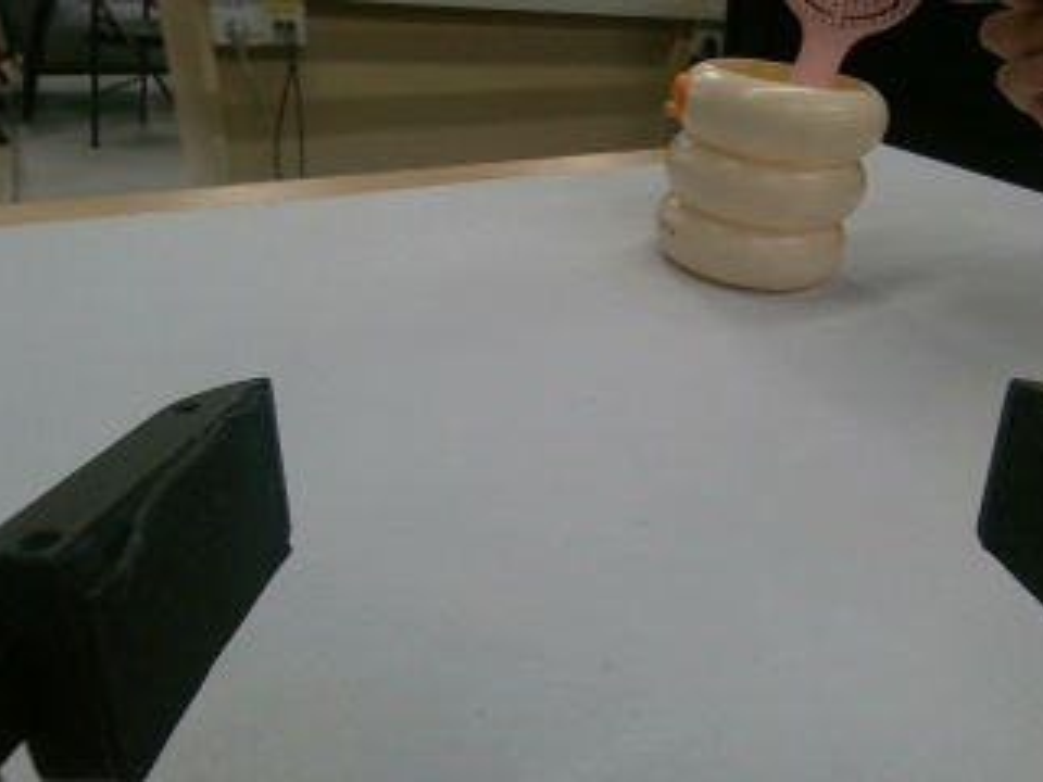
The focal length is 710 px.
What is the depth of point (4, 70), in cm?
302.6
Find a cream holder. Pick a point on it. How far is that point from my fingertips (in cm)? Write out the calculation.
Where the fingertips would meet: at (620, 404), depth ≈ 11.2 cm
Cream holder: at (767, 171), depth ≈ 33.5 cm
Forward = object depth - fingertip depth = 33.5 - 11.2 = 22.3 cm
Right of the fingertips ≈ 8.9 cm
Down from the fingertips ≈ -10.7 cm
Total distance = sqrt(forward^2 + right^2 + down^2) = sqrt(22.3^2 + 8.9^2 + (-10.7)^2) = 26.3 cm
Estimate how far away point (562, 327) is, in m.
0.317
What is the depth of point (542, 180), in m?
0.501
